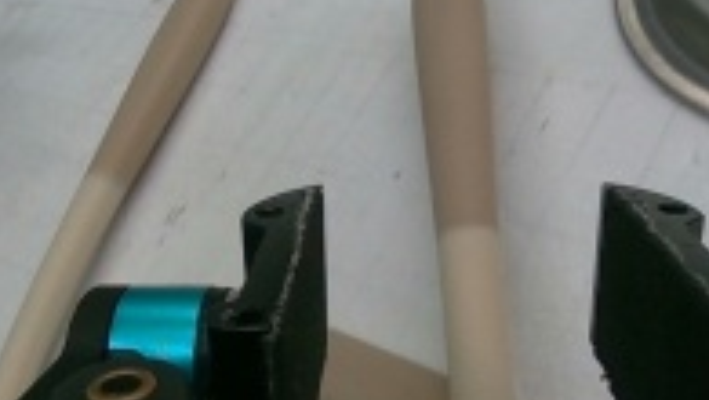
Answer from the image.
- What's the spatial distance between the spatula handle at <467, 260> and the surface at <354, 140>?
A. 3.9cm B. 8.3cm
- B
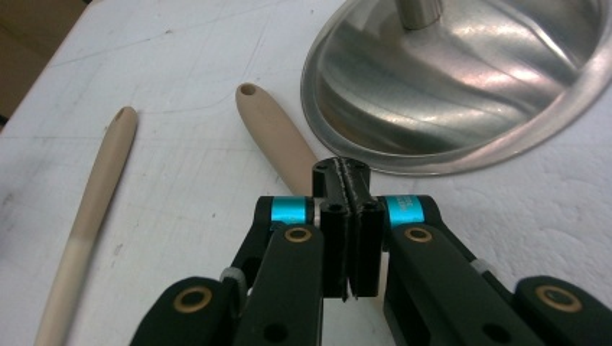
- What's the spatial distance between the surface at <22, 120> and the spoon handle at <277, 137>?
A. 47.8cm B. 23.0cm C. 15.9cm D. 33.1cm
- A
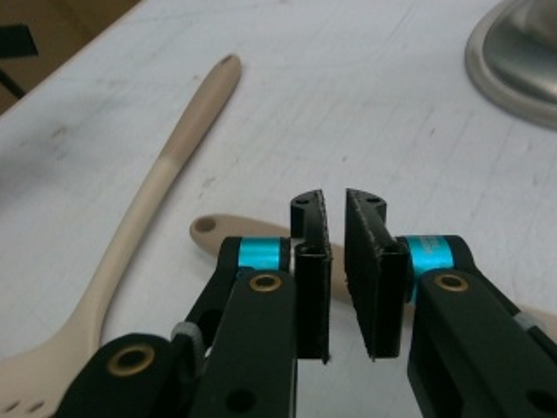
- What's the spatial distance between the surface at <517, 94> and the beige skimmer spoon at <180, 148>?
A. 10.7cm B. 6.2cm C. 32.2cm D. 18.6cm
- D
